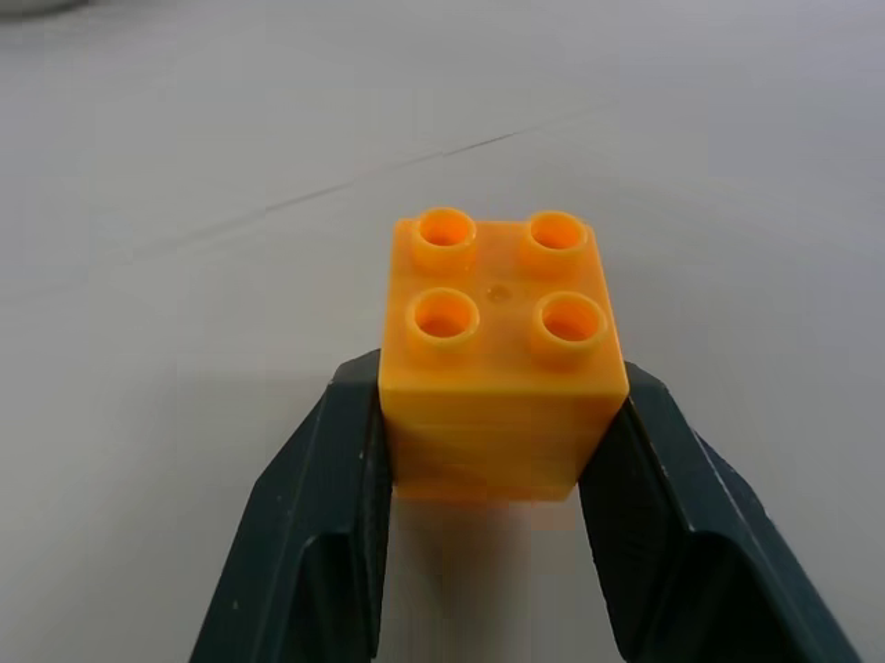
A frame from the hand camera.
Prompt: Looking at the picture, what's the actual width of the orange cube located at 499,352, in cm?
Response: Approx. 3 cm

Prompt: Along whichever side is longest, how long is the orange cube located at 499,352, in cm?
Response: Approx. 5 cm

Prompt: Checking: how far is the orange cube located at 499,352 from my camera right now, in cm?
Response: Approx. 7 cm

